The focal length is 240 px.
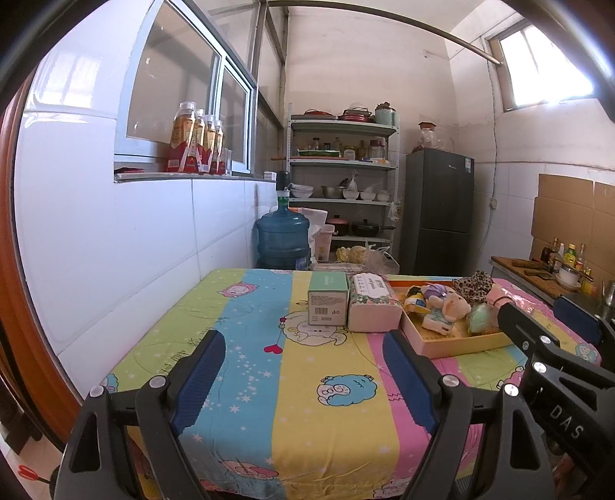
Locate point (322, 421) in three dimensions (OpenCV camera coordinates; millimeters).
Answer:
(19, 163, 214)

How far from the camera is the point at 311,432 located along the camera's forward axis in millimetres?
201

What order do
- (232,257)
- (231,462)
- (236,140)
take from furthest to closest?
(236,140)
(232,257)
(231,462)

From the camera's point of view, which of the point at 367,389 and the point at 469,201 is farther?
the point at 469,201

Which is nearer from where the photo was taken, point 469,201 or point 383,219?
point 469,201

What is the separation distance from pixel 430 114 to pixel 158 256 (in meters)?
2.878

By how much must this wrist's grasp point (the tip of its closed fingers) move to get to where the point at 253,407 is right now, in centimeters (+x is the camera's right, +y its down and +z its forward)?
(-5.8, 12.2, 10.0)

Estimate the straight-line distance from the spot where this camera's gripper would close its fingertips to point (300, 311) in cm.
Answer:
30.9

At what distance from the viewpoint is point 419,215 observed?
1844 millimetres

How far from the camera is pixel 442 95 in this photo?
1.836 metres

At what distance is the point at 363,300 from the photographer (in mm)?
359

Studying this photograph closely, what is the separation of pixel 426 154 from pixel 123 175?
6.821 feet

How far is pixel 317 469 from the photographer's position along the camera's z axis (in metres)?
0.162

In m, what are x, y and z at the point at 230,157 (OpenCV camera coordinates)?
(-0.273, -0.406, 0.763)

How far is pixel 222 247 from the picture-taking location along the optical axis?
737 millimetres

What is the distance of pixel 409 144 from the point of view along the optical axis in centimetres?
210.6

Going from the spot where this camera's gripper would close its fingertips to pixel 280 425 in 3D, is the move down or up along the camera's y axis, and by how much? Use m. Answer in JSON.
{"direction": "down", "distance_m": 0.130}

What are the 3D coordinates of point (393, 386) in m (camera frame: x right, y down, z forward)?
(0.112, 0.148, 0.257)

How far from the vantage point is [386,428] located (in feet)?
0.650

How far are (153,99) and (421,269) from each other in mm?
2202

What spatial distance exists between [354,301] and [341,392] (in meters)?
0.150

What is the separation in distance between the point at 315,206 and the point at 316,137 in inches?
29.14

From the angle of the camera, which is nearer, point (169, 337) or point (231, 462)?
point (231, 462)

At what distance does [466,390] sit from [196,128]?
0.640 m

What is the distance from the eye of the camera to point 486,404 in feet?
0.181

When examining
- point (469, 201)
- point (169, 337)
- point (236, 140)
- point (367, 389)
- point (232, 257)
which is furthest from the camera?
point (469, 201)

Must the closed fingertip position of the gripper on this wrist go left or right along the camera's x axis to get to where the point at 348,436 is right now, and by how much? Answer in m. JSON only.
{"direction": "right", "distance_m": 0.045}
